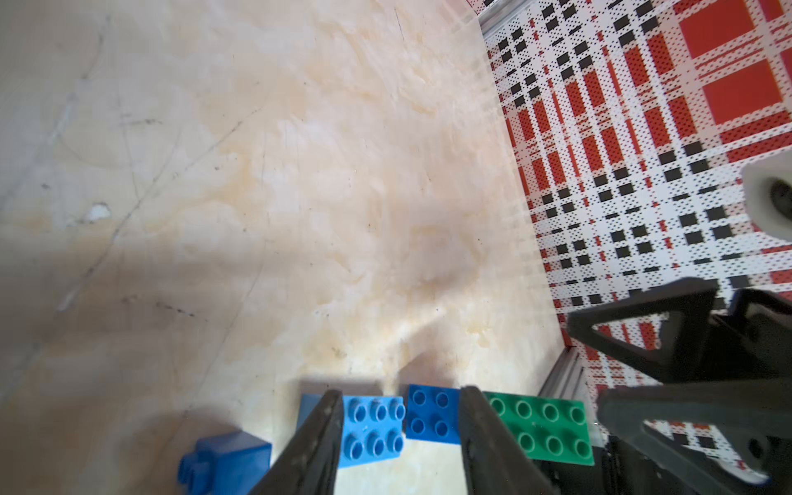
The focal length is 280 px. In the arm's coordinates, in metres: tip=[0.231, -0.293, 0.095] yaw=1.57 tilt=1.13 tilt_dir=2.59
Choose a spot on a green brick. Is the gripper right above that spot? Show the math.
Green brick: pixel (545, 423)
Where the gripper would land: (280, 392)
Gap right in the picture: about 0.125 m
Gap up in the picture: about -0.018 m
Picture right, in the arm's axes = (cos(yaw), sin(yaw)) = (cos(1.57), sin(1.57)) = (0.001, 1.000)
Picture up, in the arm's axes = (-sin(yaw), cos(yaw)) = (-1.000, 0.001)
Move = gap right * picture right + gap up * picture up = 0.125 * (0.001, 1.000) + (-0.018) * (-1.000, 0.001) = (0.018, 0.125) m
Target = tip + move = (0.231, -0.293) + (0.018, 0.125) = (0.249, -0.168) m
Length of the move = sqrt(0.018^2 + 0.125^2) = 0.126 m
Lined up (within 0.02 m)? 0.126 >= 0.02, so no
